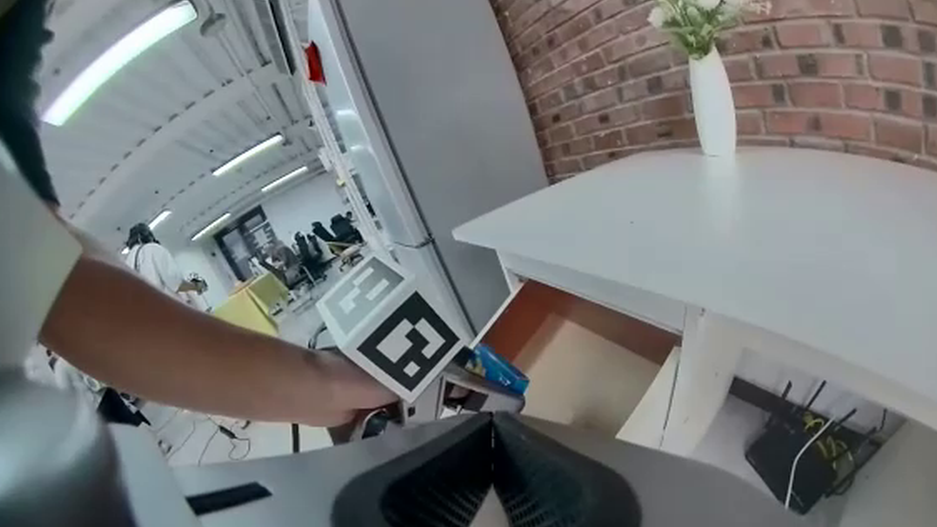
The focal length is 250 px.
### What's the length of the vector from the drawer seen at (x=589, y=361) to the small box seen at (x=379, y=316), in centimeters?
34.4 centimeters

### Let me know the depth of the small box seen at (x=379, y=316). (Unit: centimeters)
15.7 centimeters

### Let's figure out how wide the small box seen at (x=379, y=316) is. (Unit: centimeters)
6.5 centimeters

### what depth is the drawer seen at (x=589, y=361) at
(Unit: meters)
0.394 meters

